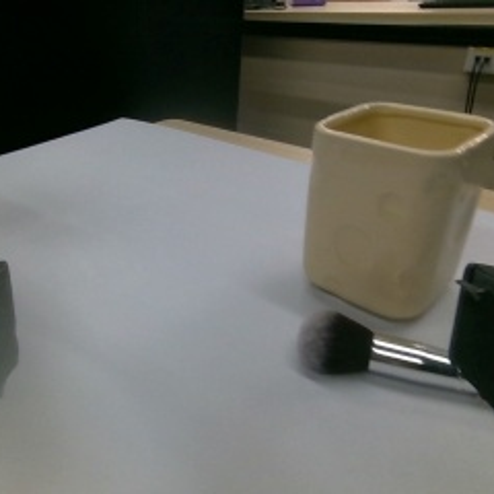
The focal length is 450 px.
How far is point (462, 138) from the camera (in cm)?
26.5
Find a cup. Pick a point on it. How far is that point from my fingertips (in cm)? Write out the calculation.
Where the fingertips would meet: pixel (226, 272), depth ≈ 11.2 cm
Cup: pixel (402, 155), depth ≈ 21.9 cm
Forward = object depth - fingertip depth = 21.9 - 11.2 = 10.7 cm
Right of the fingertips ≈ 9.5 cm
Down from the fingertips ≈ -5.1 cm
Straight-line distance = √(forward² + right² + down²) = √(10.7² + 9.5² + (-5.1)²) = 15.2 cm
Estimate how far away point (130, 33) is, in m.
1.16
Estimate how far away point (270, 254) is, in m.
0.34
